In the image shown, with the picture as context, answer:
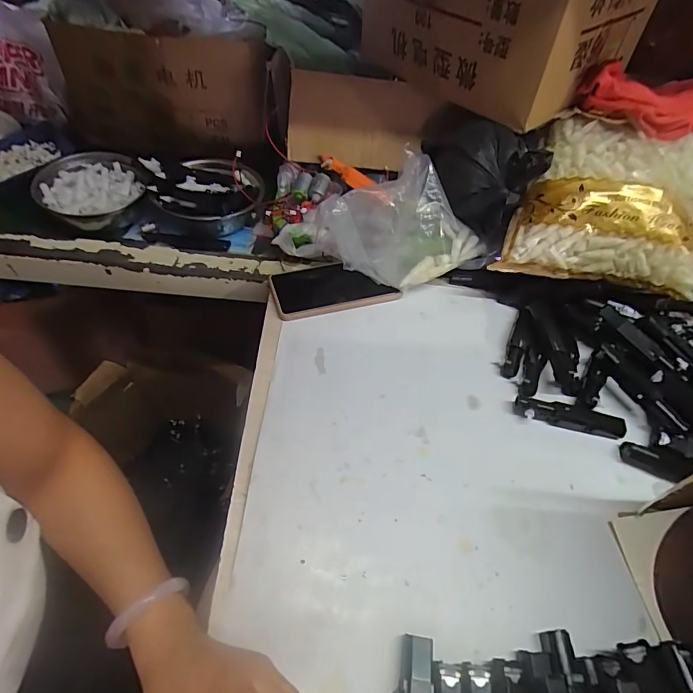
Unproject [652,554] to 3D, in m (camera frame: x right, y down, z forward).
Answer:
(0.282, 0.191, 0.393)

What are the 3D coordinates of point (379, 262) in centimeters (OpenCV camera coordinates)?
(4.1, -10.3, 52.5)

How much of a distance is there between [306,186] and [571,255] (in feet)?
1.13

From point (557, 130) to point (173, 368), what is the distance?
0.76m

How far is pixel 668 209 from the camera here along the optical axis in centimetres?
45.9

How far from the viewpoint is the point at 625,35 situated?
1.680 feet

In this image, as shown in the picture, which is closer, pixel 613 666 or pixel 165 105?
pixel 613 666

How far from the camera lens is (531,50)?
48.3 cm

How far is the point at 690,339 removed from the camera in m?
0.52

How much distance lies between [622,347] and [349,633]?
0.43 meters

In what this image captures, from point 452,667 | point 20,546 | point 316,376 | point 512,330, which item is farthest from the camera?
point 512,330

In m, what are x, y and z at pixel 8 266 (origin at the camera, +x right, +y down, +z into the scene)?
(-0.440, -0.104, 0.555)

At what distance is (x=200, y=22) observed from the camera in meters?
0.61

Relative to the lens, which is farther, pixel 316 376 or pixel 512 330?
pixel 512 330

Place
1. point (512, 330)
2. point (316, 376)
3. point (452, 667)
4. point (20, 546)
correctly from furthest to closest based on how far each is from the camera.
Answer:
point (512, 330), point (316, 376), point (452, 667), point (20, 546)

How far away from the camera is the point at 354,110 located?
0.64 m

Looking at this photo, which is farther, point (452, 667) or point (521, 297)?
point (521, 297)

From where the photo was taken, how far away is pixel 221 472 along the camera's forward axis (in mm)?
1035

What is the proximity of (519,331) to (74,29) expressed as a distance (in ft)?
2.39

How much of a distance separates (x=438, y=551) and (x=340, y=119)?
2.011ft

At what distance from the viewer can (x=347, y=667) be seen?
12.94 inches

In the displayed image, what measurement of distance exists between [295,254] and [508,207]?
0.28m

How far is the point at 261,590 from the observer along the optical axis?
0.36 m
